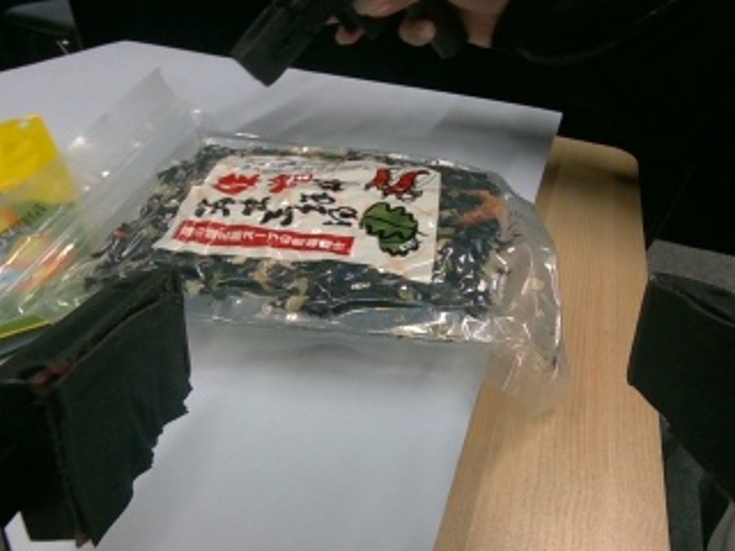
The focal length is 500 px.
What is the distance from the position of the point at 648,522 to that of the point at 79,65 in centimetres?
58.2

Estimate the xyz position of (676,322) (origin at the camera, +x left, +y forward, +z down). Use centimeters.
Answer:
(-5.1, 8.2, 0.8)

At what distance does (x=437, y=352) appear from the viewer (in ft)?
0.689

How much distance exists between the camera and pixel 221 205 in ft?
0.758

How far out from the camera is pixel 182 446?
0.547 feet

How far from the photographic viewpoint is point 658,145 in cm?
33.6

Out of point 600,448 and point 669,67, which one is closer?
point 600,448

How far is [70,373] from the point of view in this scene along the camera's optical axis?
0.060m

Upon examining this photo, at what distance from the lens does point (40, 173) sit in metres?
0.280

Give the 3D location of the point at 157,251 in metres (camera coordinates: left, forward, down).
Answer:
(0.088, 0.208, -0.010)

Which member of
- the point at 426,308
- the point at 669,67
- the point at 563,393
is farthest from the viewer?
the point at 669,67

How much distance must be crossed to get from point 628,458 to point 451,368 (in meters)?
0.077

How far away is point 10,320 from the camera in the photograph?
0.187 meters

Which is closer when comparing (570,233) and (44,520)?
(44,520)

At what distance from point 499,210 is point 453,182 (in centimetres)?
2.7

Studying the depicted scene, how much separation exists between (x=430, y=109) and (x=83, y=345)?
16.56 inches

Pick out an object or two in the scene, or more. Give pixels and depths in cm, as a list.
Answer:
- bag (336, 237): 21.4 cm

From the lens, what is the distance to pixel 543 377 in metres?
0.221
